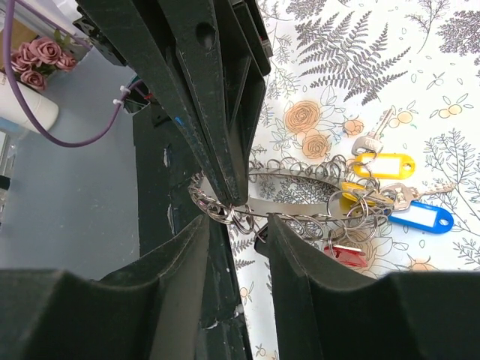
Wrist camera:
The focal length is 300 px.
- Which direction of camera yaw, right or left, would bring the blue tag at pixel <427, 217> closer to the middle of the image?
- Right.
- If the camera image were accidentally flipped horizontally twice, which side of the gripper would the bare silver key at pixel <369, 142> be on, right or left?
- Right.
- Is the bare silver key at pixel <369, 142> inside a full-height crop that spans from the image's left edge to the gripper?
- No.
